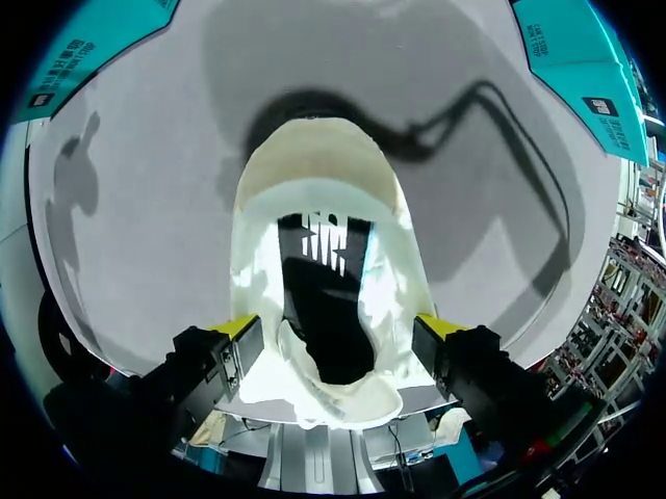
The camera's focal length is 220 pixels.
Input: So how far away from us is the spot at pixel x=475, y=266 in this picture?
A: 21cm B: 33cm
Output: A
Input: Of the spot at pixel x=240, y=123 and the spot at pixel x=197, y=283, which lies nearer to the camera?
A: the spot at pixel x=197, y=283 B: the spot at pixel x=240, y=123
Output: B
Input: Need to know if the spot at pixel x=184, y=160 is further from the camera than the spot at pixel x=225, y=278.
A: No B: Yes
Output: A
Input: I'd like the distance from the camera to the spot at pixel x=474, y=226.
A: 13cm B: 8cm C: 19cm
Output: C
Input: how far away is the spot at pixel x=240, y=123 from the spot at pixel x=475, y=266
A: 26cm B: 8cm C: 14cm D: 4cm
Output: A
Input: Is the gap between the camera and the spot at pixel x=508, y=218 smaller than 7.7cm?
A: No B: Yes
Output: A
